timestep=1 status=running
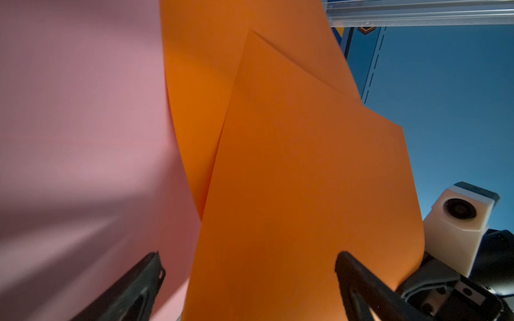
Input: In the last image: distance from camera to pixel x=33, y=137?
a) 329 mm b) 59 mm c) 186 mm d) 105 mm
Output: b)
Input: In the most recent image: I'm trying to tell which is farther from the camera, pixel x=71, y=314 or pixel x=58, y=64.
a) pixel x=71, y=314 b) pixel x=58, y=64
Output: a)
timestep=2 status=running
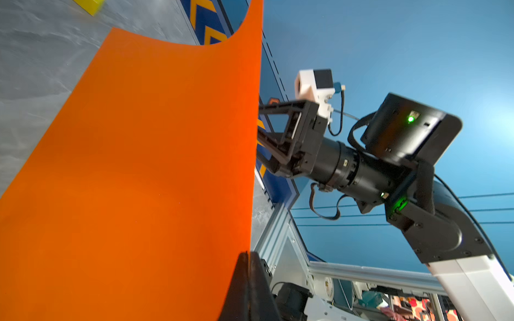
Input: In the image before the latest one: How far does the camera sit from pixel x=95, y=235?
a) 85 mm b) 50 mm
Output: a)
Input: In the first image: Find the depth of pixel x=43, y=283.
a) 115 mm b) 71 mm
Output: b)
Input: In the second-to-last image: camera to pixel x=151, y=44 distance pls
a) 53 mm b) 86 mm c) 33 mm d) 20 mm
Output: b)
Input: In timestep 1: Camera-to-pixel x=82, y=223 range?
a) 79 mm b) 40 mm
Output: a)
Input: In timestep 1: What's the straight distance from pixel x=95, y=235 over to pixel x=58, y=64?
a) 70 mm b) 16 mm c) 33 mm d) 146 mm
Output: a)
